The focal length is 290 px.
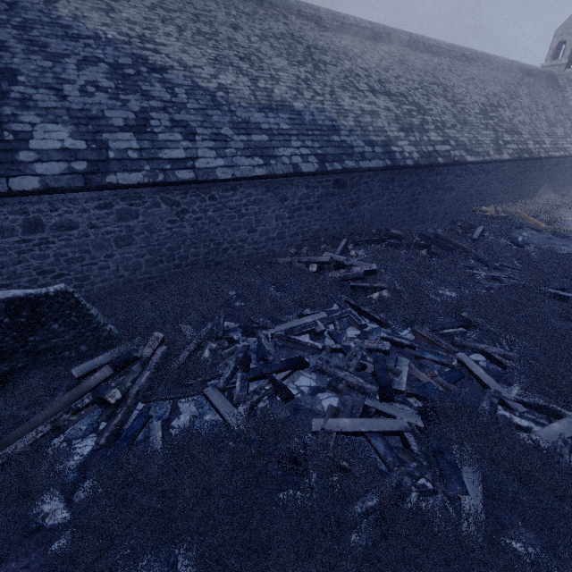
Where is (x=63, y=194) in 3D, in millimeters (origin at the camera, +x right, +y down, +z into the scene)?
(-4696, -1937, 6047)

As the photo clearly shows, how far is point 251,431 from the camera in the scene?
3943mm

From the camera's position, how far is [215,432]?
4.00m

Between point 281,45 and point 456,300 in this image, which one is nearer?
point 456,300

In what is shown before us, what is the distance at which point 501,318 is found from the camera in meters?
6.40

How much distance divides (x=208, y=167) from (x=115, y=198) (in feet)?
7.62

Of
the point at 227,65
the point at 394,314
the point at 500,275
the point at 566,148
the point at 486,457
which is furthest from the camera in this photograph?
the point at 566,148

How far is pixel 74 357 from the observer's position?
16.3 ft

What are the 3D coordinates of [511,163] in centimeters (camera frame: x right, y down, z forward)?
(1216, -662, 1541)

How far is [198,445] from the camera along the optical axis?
3.76 m

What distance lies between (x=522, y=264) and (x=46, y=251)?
43.9ft

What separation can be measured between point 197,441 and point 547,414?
5.05 m

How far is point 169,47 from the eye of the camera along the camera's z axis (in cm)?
843

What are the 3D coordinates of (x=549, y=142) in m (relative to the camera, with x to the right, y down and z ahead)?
(16.54, -9.01, 17.97)

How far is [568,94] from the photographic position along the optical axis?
23594mm

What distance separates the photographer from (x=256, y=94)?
9125mm

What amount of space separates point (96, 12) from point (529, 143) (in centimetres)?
2128

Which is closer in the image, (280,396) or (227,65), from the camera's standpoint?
(280,396)

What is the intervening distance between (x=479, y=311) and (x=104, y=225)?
29.2 ft

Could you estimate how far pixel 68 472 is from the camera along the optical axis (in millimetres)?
3418

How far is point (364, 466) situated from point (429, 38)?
23079 mm

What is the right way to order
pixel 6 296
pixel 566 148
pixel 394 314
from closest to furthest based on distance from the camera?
pixel 6 296
pixel 394 314
pixel 566 148

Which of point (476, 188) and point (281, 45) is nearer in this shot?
point (281, 45)
